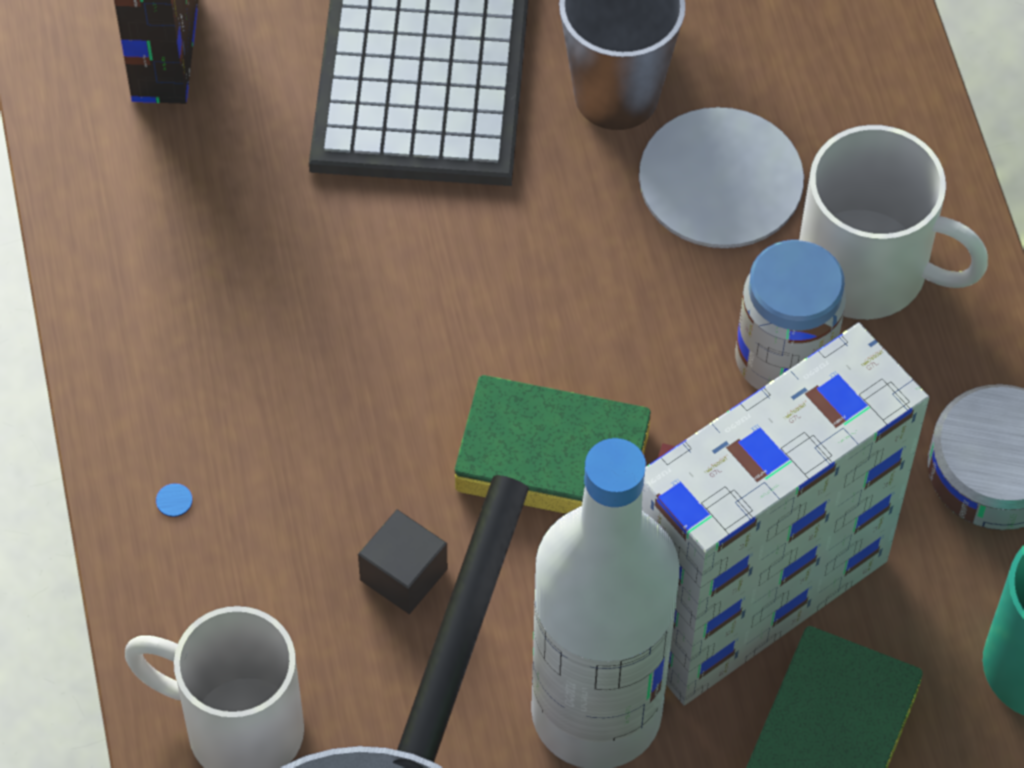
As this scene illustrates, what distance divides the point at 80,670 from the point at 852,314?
109.5 cm

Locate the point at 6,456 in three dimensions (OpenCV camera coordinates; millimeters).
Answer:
(-475, 68, 2891)

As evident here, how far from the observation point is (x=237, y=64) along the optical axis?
79.35 inches

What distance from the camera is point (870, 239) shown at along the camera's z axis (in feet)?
6.05

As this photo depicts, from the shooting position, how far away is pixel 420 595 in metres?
1.82

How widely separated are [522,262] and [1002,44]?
4.321ft

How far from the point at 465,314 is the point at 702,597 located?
1.074 ft

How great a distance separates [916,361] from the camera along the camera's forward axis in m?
1.91

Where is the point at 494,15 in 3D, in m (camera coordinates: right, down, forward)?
(-0.011, -0.241, 2.018)

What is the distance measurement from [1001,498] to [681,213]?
0.940 feet

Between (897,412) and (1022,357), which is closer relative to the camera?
(897,412)

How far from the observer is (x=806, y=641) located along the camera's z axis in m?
1.78

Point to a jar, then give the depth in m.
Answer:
[788, 309], 1.814 m

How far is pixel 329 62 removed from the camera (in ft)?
6.56

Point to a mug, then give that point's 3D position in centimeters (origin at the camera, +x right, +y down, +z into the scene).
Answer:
[883, 200], at (23.4, -11.6, 194.4)

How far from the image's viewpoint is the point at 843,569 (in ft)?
5.89

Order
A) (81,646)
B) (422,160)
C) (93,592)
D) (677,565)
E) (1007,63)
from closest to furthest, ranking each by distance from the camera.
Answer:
1. (677,565)
2. (93,592)
3. (422,160)
4. (81,646)
5. (1007,63)

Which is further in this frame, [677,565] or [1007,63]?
[1007,63]

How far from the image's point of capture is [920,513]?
6.089 feet
